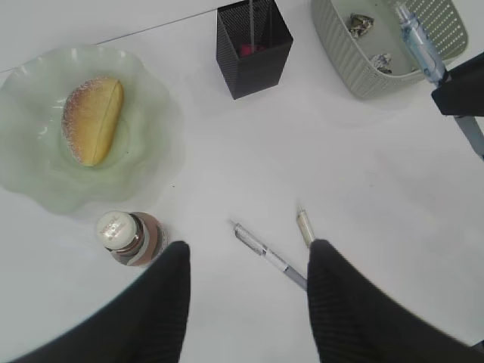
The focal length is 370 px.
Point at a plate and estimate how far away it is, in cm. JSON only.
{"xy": [39, 168], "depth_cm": 46.7}
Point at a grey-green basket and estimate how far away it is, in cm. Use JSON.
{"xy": [350, 54], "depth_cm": 48.9}
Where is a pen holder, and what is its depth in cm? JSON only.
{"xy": [249, 71], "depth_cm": 47.0}
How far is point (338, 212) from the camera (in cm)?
50.3
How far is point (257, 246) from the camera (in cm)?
47.9
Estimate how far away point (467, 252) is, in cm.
50.2
